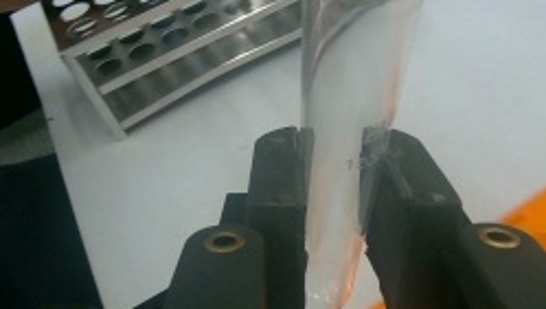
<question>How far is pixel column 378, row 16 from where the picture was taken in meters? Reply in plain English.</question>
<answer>0.066 m, roughly.</answer>
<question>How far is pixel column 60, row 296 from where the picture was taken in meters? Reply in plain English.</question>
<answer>0.326 m, roughly.</answer>
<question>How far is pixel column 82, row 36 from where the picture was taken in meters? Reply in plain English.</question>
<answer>0.282 m, roughly.</answer>
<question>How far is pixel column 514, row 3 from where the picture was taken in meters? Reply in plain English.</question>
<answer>0.326 m, roughly.</answer>
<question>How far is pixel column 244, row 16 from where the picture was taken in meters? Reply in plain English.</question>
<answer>0.315 m, roughly.</answer>
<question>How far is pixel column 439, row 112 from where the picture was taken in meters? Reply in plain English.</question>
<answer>0.273 m, roughly.</answer>
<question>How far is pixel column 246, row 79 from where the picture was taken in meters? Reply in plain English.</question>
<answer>Pixel column 246, row 79 sits about 0.336 m away.</answer>
